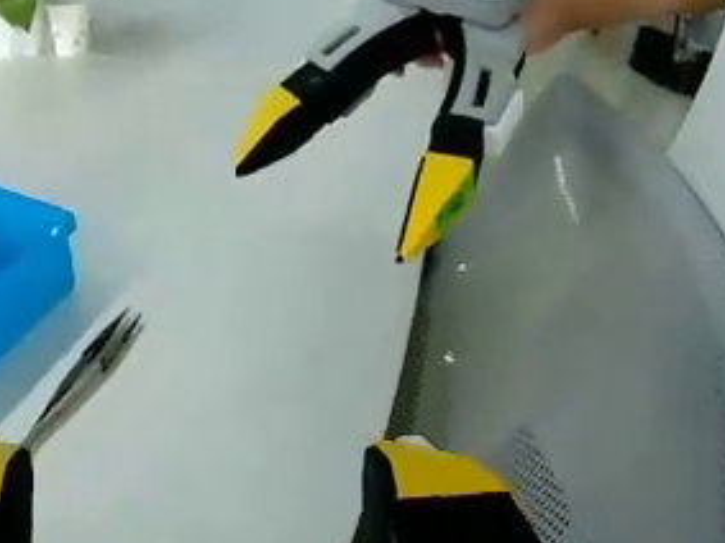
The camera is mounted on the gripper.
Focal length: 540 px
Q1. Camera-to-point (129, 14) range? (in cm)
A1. 87 centimetres.

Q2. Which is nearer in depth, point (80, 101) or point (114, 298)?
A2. Point (114, 298).

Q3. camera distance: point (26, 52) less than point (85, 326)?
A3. No.

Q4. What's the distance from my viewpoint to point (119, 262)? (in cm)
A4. 34 centimetres.

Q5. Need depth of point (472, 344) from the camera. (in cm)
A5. 33 centimetres.

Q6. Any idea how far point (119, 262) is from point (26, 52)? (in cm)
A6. 53 centimetres.

